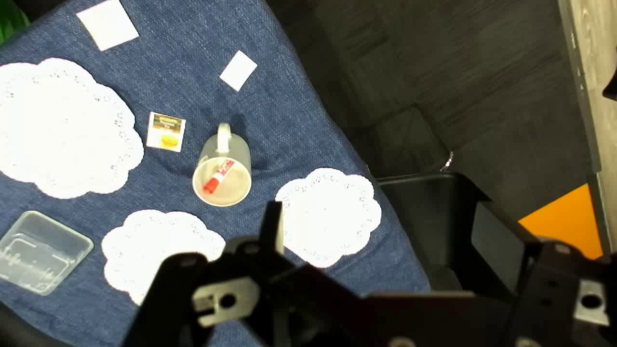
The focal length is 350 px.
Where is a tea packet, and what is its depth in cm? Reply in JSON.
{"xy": [166, 131], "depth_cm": 62.3}
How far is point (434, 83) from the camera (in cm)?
151.6
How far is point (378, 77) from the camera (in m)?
1.459
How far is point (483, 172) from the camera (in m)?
1.787
